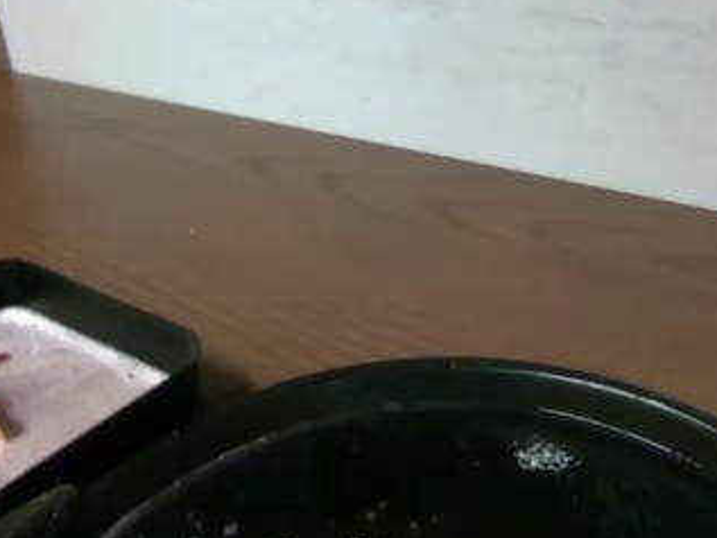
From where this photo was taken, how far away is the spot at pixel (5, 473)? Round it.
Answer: 35 cm
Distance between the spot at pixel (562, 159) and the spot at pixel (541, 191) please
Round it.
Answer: 4 cm
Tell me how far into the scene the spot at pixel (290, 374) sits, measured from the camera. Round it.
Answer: 41 cm
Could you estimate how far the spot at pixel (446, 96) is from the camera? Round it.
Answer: 66 cm
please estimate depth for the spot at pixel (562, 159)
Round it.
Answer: 62 cm
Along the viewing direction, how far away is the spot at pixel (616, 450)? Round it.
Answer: 34 cm
